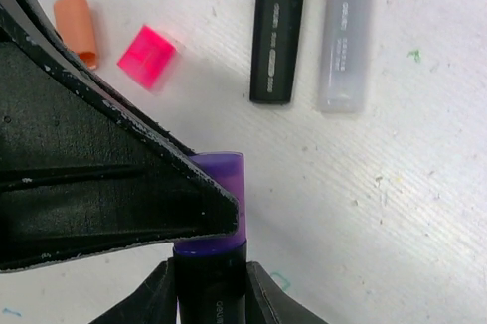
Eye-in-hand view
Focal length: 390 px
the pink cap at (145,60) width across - 2.5 cm
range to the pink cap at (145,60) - 23.7 cm
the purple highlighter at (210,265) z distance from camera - 14.0 cm
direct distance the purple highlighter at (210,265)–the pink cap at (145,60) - 15.2 cm
